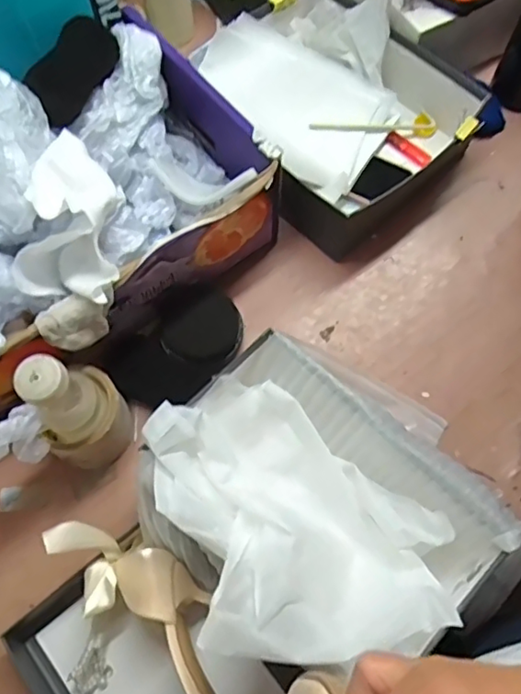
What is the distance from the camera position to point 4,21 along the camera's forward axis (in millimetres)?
613

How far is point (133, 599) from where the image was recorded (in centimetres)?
52.4

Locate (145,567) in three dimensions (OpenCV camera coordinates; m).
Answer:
(-0.105, 0.203, 0.546)

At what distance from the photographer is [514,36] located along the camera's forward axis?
0.74 metres

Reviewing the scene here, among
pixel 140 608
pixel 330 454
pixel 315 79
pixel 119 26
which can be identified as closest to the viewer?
pixel 140 608

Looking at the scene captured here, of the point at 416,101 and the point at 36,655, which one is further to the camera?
the point at 416,101

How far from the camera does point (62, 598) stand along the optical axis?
59.4 centimetres

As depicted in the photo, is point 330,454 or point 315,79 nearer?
point 330,454

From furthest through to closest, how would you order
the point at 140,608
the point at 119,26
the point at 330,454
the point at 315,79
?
the point at 315,79 > the point at 119,26 > the point at 330,454 > the point at 140,608

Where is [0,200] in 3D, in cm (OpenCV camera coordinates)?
(-24.6, -13.9, 55.6)

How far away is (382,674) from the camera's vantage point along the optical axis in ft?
0.94

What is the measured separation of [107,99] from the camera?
0.63m

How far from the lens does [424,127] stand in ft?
2.56

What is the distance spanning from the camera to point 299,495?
58.3 centimetres

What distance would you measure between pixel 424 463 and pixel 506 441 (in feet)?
0.52

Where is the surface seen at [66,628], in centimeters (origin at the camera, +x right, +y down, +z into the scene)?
(-19.0, 27.6, 58.6)

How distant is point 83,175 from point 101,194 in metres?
0.03

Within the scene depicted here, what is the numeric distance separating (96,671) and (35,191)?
0.45m

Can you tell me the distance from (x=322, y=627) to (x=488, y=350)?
1.189ft

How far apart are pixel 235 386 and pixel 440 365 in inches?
9.60

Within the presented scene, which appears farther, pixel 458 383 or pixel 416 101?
pixel 416 101

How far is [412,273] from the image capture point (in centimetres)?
71.1

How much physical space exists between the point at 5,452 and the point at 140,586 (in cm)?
17.0
